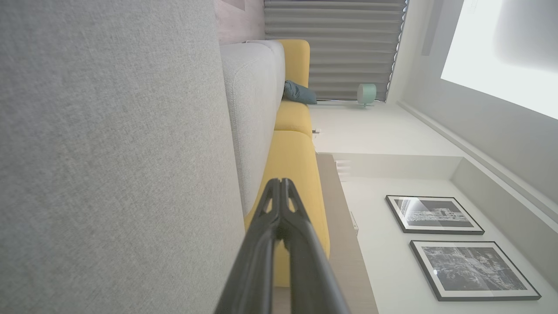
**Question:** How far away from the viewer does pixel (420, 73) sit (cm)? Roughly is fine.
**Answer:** Estimated at 316 cm.

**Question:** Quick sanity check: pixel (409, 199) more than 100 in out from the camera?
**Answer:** no

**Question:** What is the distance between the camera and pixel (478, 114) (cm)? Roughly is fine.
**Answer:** The camera is 212 cm from pixel (478, 114).

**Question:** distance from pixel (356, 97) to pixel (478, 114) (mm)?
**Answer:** Roughly 1714 mm.

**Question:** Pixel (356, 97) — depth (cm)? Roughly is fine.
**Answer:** About 353 cm from the camera.

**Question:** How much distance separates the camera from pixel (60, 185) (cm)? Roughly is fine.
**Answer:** Its depth is about 11 cm.

